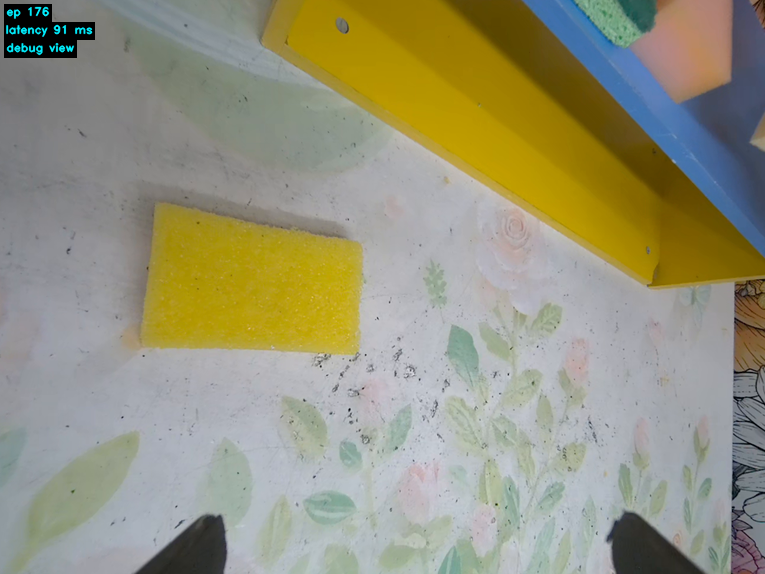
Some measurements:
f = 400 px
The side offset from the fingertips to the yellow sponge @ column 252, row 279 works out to 9.1 cm left.
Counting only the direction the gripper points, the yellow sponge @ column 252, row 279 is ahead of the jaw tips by 14.6 cm.
